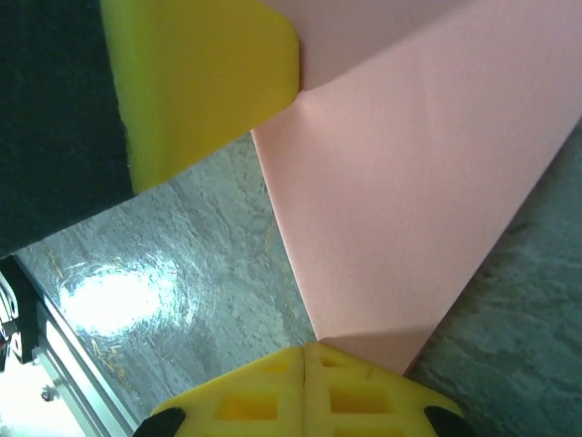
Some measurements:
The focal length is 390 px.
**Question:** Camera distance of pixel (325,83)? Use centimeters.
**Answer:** Roughly 7.5 centimeters

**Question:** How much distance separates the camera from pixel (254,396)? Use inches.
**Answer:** Roughly 2.8 inches

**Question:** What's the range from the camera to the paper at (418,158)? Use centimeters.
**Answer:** Roughly 6.6 centimeters

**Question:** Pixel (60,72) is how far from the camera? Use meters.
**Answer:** Roughly 0.050 meters

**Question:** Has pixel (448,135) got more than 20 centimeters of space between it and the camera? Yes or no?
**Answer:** No

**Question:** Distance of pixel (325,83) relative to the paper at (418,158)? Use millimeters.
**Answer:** Roughly 24 millimeters

